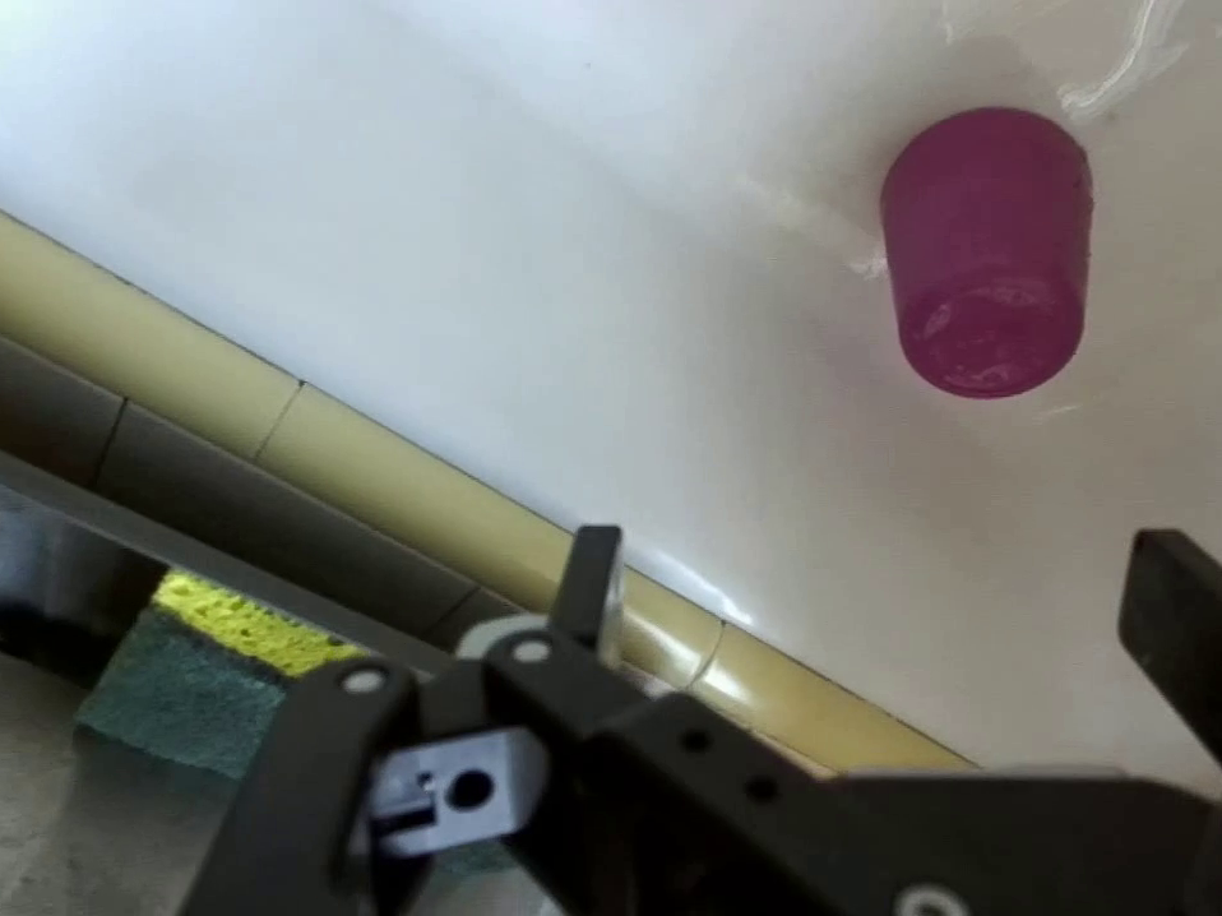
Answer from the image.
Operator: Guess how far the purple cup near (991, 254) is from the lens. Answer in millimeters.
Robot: Roughly 288 millimeters from the viewpoint.
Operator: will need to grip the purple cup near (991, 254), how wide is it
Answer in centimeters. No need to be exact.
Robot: The purple cup near (991, 254): about 6 centimeters.
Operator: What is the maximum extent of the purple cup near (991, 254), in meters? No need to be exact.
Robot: around 0.10 meters
